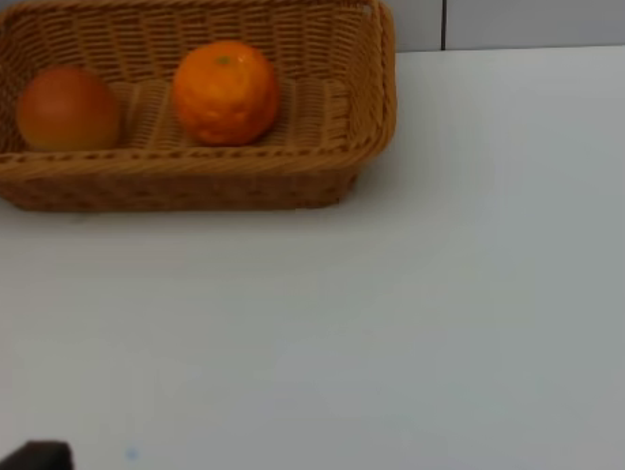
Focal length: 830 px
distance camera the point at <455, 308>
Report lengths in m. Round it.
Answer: Approximately 0.48 metres.
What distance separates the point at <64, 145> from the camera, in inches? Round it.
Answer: Approximately 22 inches.
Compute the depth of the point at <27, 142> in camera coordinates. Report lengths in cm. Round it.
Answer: Approximately 57 centimetres.
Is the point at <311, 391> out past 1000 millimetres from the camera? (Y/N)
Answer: N.
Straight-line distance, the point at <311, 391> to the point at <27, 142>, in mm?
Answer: Approximately 267 millimetres.
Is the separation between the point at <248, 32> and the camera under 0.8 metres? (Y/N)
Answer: Y.
